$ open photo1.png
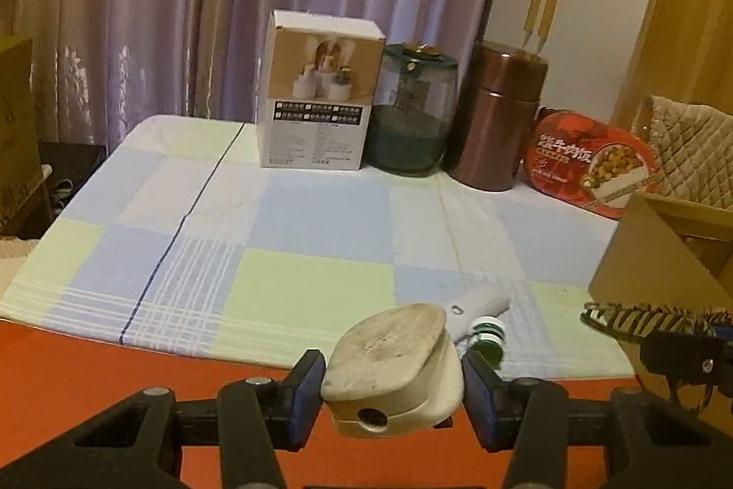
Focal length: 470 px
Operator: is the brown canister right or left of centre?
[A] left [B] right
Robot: B
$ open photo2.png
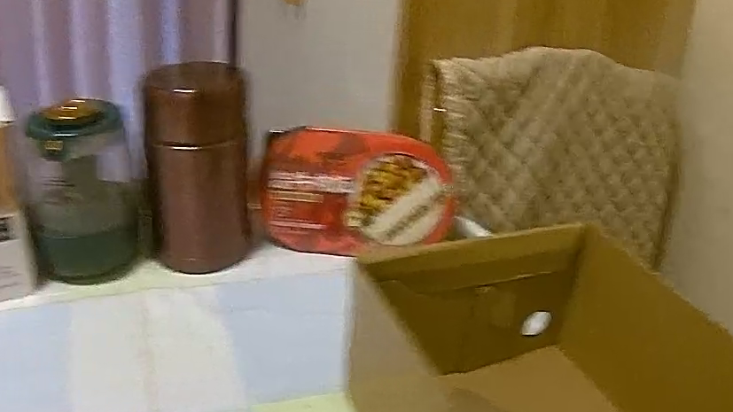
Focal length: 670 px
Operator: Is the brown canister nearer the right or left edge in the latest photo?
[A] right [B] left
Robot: B
